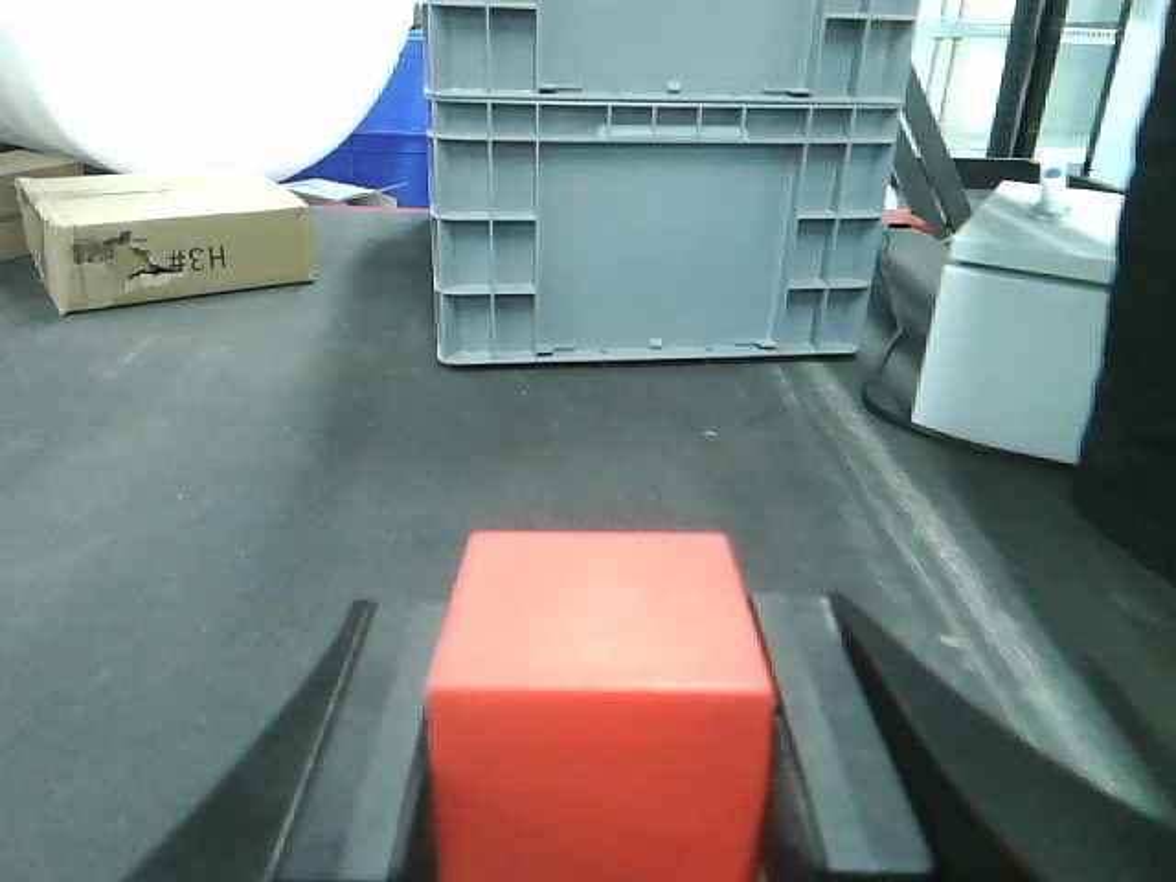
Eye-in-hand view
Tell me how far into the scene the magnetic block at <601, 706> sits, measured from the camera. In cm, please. 8.8 cm.
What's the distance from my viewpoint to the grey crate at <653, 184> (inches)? 30.1 in.
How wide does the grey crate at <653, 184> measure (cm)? 21.6 cm.
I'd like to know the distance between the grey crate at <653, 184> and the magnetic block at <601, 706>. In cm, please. 71.2 cm.
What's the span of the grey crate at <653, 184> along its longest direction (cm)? 38.4 cm.
